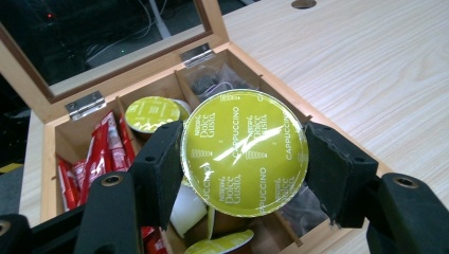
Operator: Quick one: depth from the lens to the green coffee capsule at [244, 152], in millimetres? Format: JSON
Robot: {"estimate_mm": 86}
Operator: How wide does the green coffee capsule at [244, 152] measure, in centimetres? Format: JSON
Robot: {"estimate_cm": 5}
